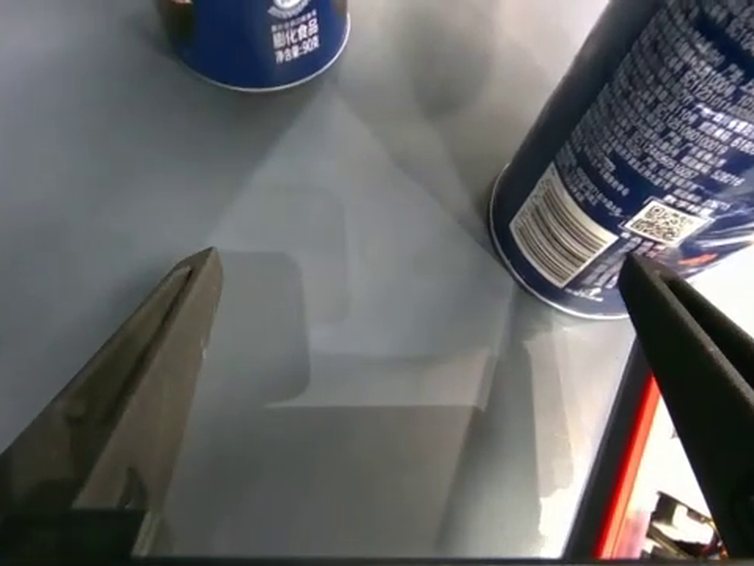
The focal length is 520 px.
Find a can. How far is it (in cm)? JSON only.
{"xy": [255, 44], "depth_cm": 16.2}
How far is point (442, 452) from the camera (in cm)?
14.1
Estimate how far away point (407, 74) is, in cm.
18.9
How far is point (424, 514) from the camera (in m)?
0.135
